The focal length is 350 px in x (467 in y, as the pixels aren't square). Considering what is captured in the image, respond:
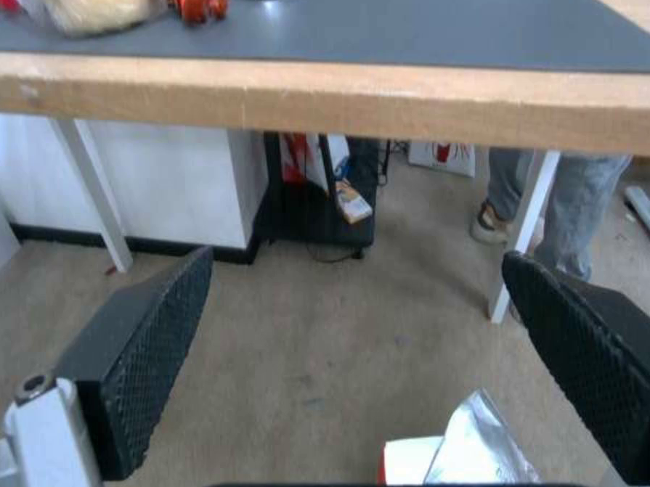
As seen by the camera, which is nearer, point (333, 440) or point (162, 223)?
point (333, 440)

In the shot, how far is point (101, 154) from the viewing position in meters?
1.10

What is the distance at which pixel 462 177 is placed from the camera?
1583mm

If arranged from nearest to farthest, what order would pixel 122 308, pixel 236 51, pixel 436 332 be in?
pixel 122 308
pixel 236 51
pixel 436 332

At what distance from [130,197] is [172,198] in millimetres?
151

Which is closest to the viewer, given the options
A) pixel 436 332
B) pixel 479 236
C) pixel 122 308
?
pixel 122 308

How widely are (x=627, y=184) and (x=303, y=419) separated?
5.213 ft

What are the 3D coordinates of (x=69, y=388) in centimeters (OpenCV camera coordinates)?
(-4.6, 2.0, 6.3)

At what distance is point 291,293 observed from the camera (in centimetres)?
115.4

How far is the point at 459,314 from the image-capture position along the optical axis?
1094 mm

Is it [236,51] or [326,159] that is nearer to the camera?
[236,51]

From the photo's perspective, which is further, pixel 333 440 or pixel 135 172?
pixel 135 172

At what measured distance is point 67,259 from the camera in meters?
1.26

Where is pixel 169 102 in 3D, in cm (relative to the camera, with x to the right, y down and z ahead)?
(-10.0, -6.8, 22.5)

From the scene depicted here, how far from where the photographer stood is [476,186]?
1540 mm

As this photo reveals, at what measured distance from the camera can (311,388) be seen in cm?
94.0

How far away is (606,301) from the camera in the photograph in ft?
0.28

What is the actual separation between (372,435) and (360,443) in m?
0.04

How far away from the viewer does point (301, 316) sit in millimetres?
1093

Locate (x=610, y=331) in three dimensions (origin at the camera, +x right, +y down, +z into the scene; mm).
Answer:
(64, 15, 78)

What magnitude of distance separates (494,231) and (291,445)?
91.0 cm

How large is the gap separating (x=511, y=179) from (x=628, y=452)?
1248 mm

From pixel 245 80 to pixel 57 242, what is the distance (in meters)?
1.46
